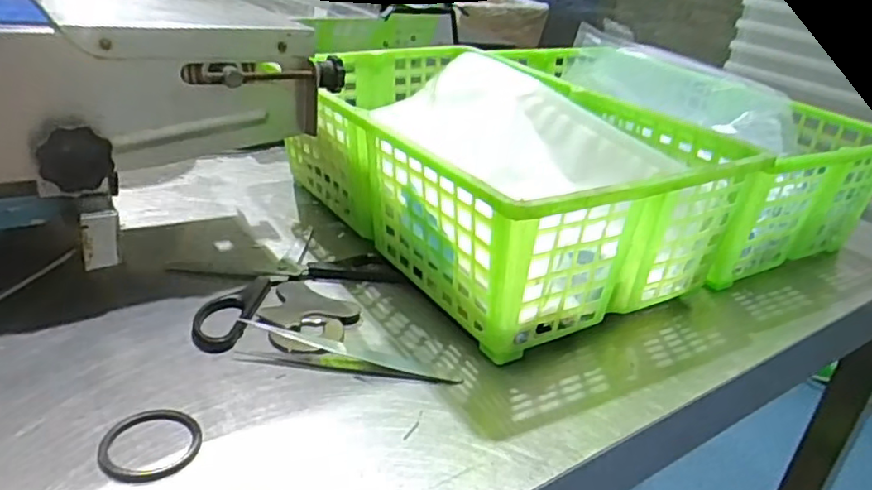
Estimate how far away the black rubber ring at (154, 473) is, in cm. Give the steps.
Edge pixels: (96, 462), (202, 429)
Actual size across the view ≈ 4.9 cm
Size in pixels = √((202 − 96)² + (462 − 429)²) = 111 px
Focal length ≈ 660 px
Distance from the camera = focal length × actual size / size in pixels = 660 × 4.9 / 111 = 29.1 cm
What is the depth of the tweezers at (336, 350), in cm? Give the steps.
Edge pixels: (237, 320), (462, 382)
Actual size across the view ≈ 12.7 cm
Size in pixels = √((462 − 237)² + (382 − 320)²) = 233 px
Distance from the camera = focal length × actual size / size in pixels = 660 × 12.7 / 233 = 36.0 cm
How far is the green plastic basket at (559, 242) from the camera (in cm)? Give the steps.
Edge pixels: (289, 138), (701, 282)
Actual size across the view ≈ 33.5 cm
Size in pixels = √((701 − 289)² + (282 − 138)²) = 436 px
Distance from the camera = focal length × actual size / size in pixels = 660 × 33.5 / 436 = 50.7 cm
